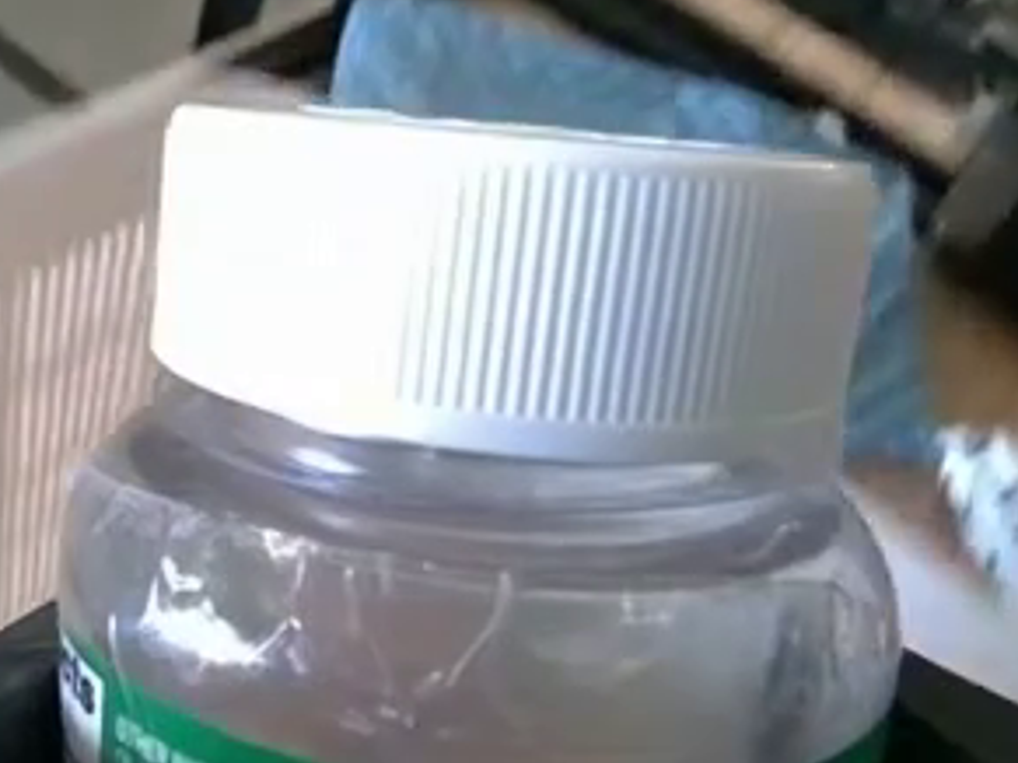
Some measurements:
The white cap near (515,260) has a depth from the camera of 6.1 centimetres.
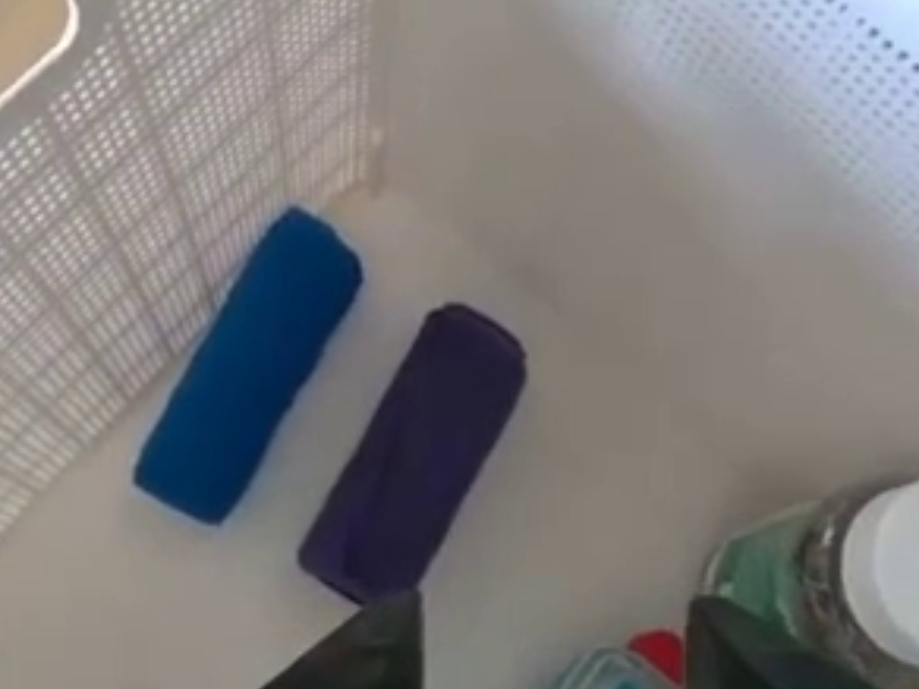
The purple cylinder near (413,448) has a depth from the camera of 34.2 centimetres.
